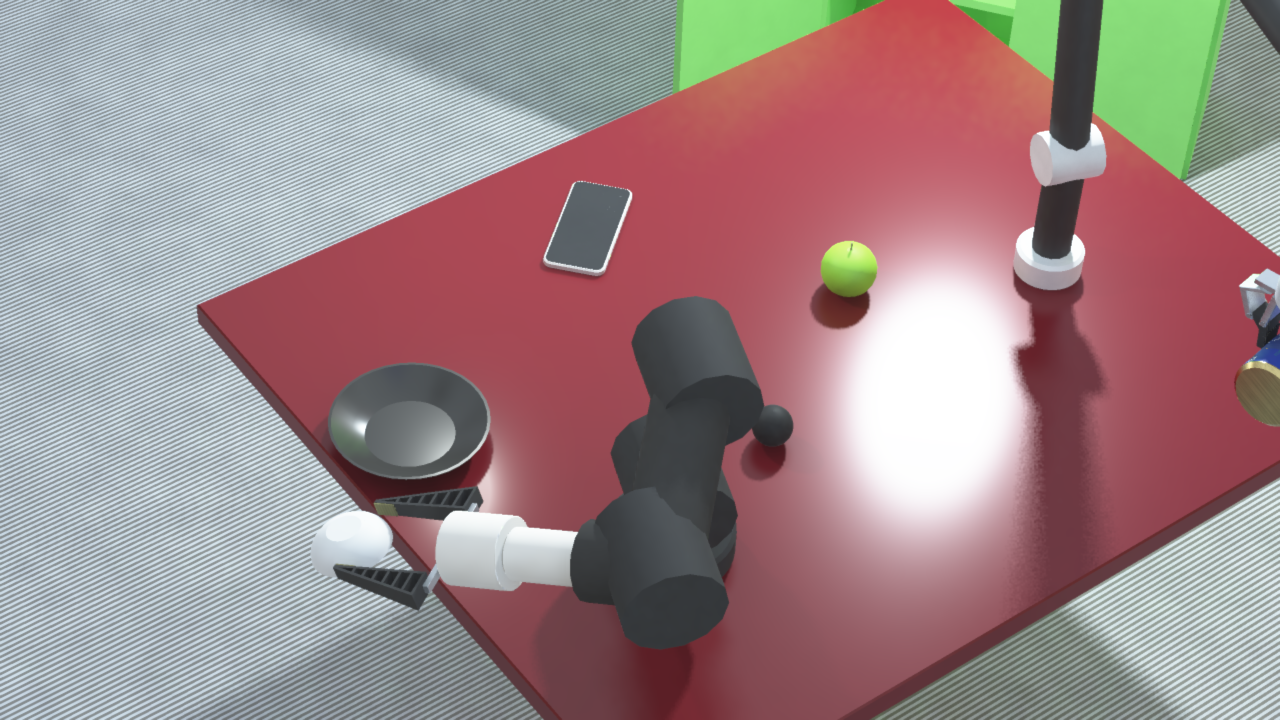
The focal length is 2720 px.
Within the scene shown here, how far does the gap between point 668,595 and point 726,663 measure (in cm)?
24.4

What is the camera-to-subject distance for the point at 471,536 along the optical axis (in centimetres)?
246.0

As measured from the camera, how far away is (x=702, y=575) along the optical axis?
234.9cm

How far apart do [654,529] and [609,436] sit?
414 millimetres

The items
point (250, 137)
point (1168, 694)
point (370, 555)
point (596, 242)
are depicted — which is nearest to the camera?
point (370, 555)

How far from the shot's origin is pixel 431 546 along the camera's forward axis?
8.761 feet

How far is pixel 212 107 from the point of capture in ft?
13.467

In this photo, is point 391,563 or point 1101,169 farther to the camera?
point 391,563

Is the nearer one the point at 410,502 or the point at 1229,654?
the point at 410,502

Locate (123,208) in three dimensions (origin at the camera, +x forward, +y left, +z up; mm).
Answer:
(3937, 747, 219)

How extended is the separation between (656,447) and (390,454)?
1.352ft

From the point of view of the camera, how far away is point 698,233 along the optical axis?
3008 millimetres

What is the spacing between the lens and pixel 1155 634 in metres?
3.426

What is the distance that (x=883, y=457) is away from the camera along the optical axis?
9.101ft

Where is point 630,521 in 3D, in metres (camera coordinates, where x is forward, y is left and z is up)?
(2.390, 0.008, -0.142)

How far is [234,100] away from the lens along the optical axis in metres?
4.118

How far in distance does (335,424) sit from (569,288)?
0.329m
